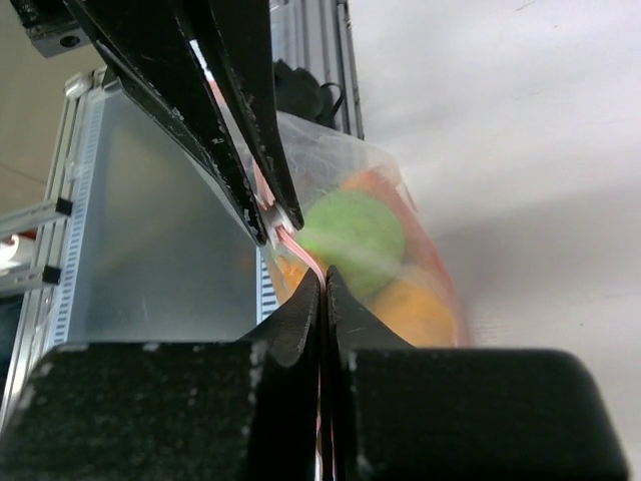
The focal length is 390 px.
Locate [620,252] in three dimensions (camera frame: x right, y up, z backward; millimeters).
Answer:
(275, -9, -359)

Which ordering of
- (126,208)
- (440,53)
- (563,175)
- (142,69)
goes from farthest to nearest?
(126,208) > (440,53) > (563,175) > (142,69)

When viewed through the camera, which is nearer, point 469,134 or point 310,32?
point 469,134

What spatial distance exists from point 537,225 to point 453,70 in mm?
224

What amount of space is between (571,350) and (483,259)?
0.371 ft

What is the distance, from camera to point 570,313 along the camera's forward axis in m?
0.360

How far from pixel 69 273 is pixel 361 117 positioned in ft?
1.705

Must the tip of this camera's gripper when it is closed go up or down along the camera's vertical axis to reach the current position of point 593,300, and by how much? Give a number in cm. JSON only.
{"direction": "down", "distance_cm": 3.6}

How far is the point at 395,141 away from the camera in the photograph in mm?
485

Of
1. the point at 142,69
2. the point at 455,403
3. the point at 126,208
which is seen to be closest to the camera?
the point at 455,403

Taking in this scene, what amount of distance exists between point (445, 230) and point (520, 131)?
0.139 meters

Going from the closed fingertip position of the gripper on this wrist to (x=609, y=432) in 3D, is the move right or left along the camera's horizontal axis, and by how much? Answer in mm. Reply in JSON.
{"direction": "right", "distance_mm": 23}

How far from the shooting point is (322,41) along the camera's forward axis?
0.579 m

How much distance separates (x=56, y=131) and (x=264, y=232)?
0.866m

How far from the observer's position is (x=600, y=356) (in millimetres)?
341

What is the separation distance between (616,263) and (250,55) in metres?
0.385

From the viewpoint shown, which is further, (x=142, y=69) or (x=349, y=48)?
(x=349, y=48)

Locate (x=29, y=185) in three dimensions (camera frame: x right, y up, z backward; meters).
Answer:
(-0.878, 0.169, -1.151)

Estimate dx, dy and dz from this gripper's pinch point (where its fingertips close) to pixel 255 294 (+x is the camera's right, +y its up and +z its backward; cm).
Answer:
(-8.7, -4.9, -35.0)

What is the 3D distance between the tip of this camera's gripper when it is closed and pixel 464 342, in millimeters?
277

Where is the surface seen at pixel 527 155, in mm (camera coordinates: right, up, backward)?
(218, 93, -418)

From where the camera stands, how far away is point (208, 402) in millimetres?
31

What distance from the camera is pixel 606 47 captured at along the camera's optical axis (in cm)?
42.1

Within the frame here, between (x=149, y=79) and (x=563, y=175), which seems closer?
(x=149, y=79)

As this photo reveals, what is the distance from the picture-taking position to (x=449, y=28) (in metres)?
0.506

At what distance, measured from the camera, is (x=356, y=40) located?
561mm

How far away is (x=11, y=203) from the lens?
44.71 inches
